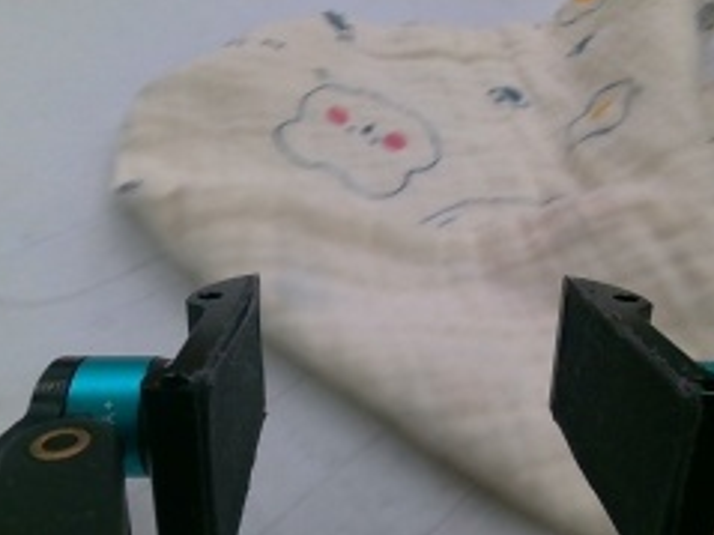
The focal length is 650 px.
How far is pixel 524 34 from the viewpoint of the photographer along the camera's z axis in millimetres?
309

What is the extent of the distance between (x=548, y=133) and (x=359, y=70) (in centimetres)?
8.0

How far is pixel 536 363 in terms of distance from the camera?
178mm

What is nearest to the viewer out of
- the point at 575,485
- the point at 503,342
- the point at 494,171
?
the point at 575,485

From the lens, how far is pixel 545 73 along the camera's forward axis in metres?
0.28

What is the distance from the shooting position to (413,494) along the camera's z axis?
0.15m

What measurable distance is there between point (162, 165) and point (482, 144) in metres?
0.12

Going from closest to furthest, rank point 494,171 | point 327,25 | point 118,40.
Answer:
point 494,171 < point 118,40 < point 327,25

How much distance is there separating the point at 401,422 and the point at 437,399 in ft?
0.04

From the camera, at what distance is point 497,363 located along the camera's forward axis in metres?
0.18

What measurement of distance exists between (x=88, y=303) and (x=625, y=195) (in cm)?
16.4

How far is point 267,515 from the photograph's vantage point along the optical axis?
13.8 cm

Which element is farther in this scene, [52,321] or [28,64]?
[28,64]

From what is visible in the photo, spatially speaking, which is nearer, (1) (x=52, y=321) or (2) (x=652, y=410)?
(2) (x=652, y=410)

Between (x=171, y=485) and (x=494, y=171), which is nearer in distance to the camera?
(x=171, y=485)

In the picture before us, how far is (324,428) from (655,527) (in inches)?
3.62

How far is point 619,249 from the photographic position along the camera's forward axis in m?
0.20

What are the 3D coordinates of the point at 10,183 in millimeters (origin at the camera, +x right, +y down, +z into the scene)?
(-105, -25, 195)

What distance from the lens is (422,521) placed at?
5.62 inches

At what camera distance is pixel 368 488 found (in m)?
0.15

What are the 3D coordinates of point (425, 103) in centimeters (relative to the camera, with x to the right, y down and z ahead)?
(2.7, -6.5, 26.0)

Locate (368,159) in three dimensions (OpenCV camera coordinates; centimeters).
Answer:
(0.4, -3.8, 22.9)

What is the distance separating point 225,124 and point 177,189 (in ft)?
0.14
